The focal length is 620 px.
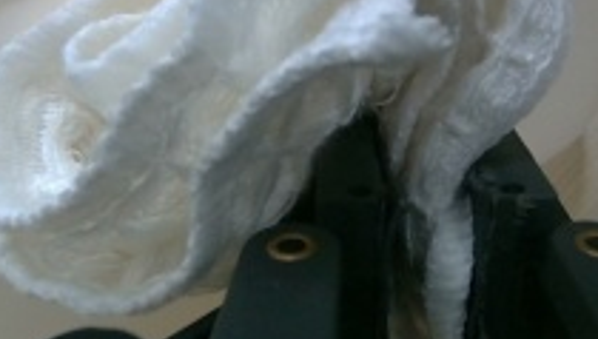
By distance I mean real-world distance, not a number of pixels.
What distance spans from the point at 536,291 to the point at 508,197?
0.012 meters

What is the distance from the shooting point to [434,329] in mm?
86

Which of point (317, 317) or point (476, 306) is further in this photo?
point (476, 306)

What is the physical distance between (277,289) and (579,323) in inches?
1.19

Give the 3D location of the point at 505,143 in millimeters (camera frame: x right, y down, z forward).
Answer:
(30, -4, 87)

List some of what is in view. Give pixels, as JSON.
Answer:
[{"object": "white cloth", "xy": [300, 86]}]

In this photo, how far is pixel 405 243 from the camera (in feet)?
0.288

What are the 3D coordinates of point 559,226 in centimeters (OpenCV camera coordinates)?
(3.2, 0.7, 7.4)

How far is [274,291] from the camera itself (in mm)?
65

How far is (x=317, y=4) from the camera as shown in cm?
7.9

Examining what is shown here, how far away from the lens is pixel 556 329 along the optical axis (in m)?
0.070

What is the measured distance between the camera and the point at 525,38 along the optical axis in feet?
0.253

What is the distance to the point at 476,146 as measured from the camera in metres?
0.083

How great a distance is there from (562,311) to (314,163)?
0.124 ft

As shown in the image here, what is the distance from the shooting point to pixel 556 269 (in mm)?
67
